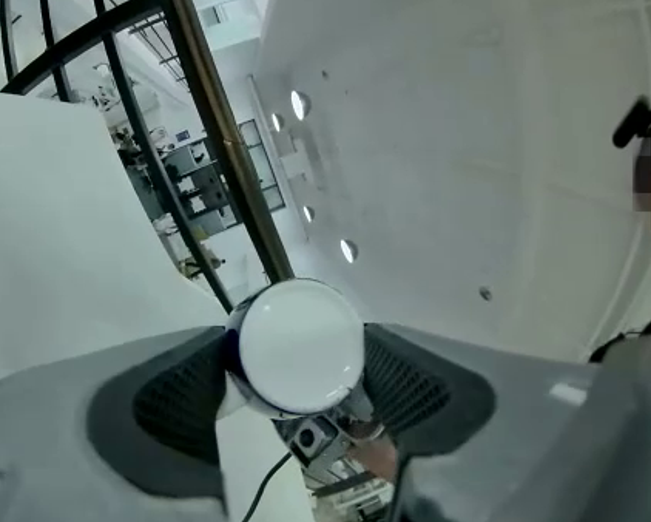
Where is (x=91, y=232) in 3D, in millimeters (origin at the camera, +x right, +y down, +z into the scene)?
(-325, -26, 232)

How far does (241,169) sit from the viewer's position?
538 millimetres

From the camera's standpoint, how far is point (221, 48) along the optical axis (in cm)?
344.8

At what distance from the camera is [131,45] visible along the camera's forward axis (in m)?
1.687

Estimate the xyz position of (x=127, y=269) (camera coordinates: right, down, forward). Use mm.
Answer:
(-317, 26, 302)

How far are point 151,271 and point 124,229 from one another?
98mm

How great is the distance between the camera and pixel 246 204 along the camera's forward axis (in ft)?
1.927

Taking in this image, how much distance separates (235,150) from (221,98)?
0.138 meters

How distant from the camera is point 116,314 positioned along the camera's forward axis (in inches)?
9.89

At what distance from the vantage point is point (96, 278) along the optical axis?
0.745 ft

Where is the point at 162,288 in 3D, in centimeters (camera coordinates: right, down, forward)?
(-32.1, 6.5, 40.4)

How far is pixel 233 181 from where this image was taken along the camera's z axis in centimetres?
54.9

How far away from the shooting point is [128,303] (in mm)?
285

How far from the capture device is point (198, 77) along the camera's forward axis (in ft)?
1.283
